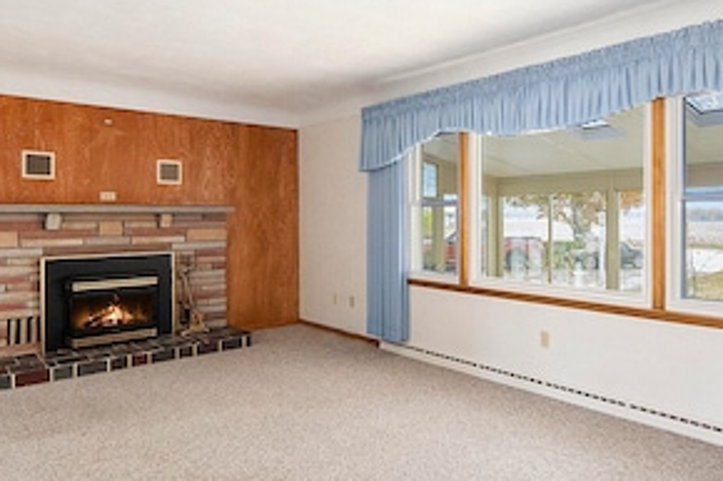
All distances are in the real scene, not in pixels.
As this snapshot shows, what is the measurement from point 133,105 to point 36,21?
6.24ft

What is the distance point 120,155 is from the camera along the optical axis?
5.58 meters

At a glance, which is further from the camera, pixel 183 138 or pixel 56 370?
pixel 183 138

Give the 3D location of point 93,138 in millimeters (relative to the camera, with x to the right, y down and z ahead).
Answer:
(-2273, -907, 5438)

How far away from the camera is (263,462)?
307 centimetres

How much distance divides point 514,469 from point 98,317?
3.92 meters

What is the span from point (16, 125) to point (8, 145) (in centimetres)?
17

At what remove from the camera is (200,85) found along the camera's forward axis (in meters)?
5.34

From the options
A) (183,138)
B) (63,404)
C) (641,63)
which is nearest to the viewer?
(641,63)

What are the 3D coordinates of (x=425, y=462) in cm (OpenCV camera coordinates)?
(34, 110, 298)

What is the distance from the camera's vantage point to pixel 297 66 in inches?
179

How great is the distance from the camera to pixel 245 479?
2.89m

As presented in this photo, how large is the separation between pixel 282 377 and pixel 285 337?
1.43 meters

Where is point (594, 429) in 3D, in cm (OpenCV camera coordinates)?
(135, 107, 330)

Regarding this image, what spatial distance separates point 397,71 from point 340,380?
2418 millimetres

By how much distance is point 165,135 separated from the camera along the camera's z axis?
580 centimetres

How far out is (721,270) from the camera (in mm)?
3126

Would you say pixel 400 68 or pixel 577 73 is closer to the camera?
pixel 577 73

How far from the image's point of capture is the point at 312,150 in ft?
21.0

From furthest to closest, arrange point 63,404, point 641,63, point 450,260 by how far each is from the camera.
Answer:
point 450,260 → point 63,404 → point 641,63

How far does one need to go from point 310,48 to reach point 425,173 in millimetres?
1635

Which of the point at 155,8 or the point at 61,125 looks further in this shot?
the point at 61,125

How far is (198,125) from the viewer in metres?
5.96
